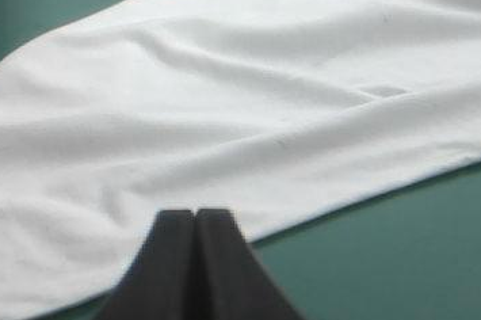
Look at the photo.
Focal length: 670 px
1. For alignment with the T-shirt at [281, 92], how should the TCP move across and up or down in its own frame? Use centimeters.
5.6 centimeters to the right / 8.4 centimeters down
